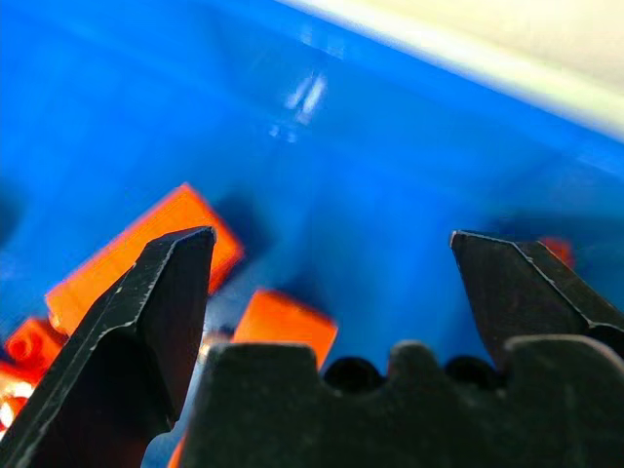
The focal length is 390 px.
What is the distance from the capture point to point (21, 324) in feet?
0.49

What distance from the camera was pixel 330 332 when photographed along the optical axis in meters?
0.12

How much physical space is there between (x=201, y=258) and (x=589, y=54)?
20.2cm

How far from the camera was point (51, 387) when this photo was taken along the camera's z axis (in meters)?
0.05

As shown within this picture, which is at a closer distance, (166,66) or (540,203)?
(540,203)

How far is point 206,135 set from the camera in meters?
0.17

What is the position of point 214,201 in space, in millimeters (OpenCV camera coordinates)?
(-38, -13, 160)

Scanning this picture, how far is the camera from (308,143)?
0.537 ft

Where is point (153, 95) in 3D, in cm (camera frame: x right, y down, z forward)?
(-6.8, -6.1, 16.8)

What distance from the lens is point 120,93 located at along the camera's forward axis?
16.9 centimetres

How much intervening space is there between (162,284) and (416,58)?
9.1 centimetres

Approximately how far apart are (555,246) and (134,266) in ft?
0.48

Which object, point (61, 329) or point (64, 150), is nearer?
point (61, 329)

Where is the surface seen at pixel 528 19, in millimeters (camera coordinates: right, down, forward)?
(107, -103, 183)

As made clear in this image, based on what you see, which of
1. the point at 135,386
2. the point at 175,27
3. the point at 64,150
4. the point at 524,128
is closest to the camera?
the point at 135,386

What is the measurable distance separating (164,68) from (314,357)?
0.522 feet

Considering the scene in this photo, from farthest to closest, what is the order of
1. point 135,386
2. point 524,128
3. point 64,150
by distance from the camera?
point 64,150 > point 524,128 > point 135,386

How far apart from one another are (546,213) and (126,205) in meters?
0.16

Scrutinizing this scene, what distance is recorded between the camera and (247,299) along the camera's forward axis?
15.1 cm

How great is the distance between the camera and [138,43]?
0.531 ft

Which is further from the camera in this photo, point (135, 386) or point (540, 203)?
point (540, 203)

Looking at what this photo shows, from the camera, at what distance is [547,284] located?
6.6 cm

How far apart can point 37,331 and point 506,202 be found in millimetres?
184
